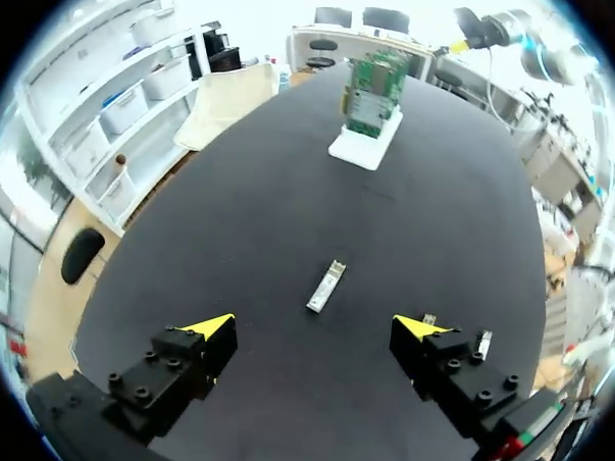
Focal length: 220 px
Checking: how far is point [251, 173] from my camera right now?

Close to 30.2 cm.

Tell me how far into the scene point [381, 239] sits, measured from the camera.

I'd estimate 24.2 cm.

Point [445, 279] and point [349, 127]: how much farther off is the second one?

By about 8.6 cm.

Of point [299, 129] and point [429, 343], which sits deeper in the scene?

Point [299, 129], by depth.

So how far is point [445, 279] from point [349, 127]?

I'd say 25.2 cm.

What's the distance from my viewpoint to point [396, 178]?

The depth is 29.5 cm.

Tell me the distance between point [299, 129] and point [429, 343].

approx 38.3 cm

